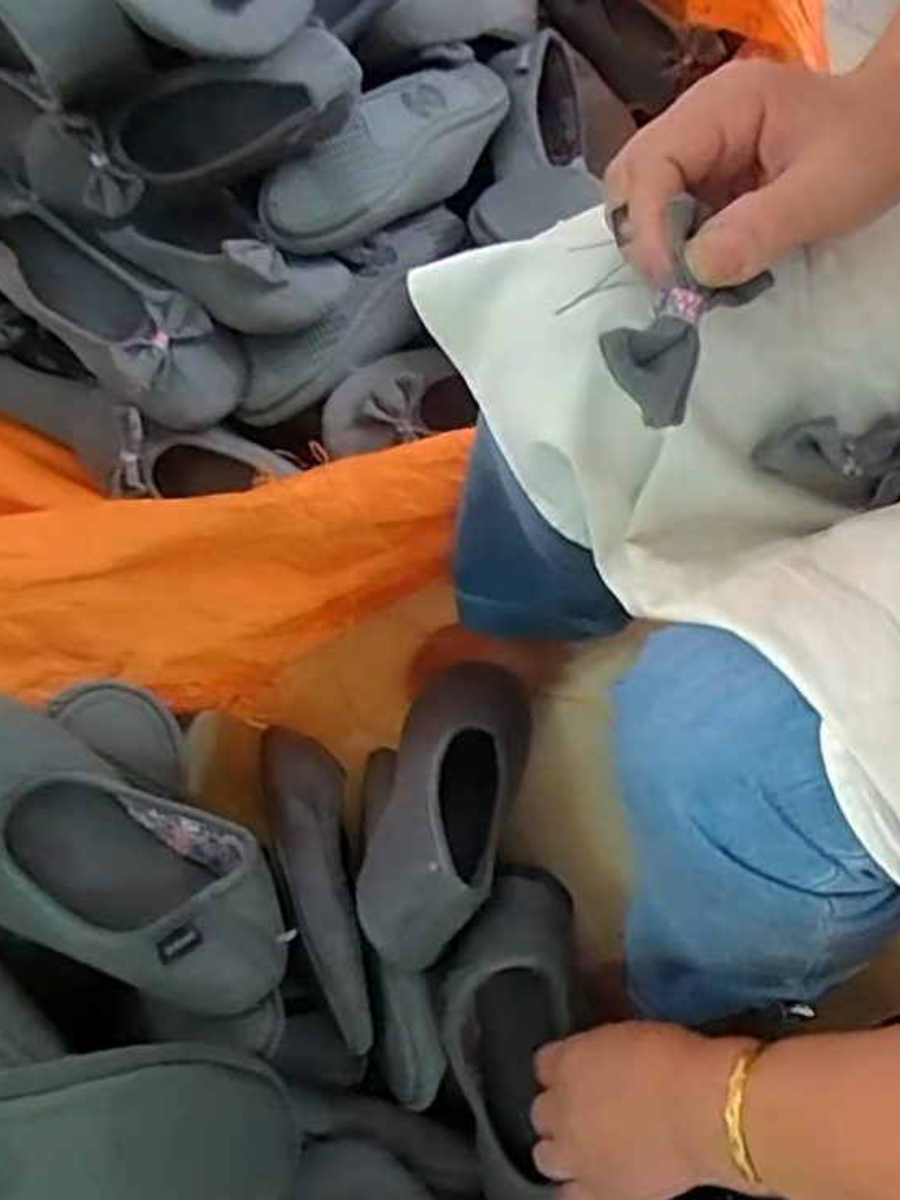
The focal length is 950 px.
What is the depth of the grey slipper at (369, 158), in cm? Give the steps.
Edge pixels: (258, 216), (508, 97)
Real size across the view ≈ 21.4 cm
Size in pixels = √((508 − 258)² + (216 − 97)²) = 277 px
Distance = focal length × real size / size in pixels = 950 × 21.4 / 277 = 73.4 cm
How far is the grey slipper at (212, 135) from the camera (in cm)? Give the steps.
Edge pixels: (26, 180), (360, 77)
Real size across the view ≈ 24.7 cm
Size in pixels = √((360 − 26)² + (180 − 77)²) = 350 px
Distance = focal length × real size / size in pixels = 950 × 24.7 / 350 = 67.0 cm
